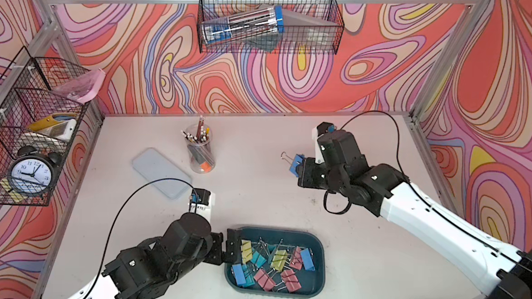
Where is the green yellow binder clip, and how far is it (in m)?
(279, 257), 0.872 m
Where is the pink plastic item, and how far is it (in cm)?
(83, 88), 78.6 cm
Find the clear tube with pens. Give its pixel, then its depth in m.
(263, 22), 0.797 m
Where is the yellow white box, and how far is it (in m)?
(62, 126), 0.754 m
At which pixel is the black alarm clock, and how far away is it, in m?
(32, 174), 0.688 m
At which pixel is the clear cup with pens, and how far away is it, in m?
(198, 139), 0.945 m
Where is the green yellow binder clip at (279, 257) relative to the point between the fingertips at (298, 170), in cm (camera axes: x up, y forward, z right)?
-23.3, 4.9, -4.2
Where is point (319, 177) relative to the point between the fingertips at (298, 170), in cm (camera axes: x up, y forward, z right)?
-0.6, -12.9, 2.1
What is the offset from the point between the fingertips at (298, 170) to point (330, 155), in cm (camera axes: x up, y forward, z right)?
4.2, -20.1, 2.5
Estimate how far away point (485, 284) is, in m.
0.436
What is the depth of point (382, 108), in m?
1.265
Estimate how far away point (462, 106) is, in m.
1.018
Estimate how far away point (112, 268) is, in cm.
51.3
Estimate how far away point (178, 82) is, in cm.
115.9
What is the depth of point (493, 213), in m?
0.883
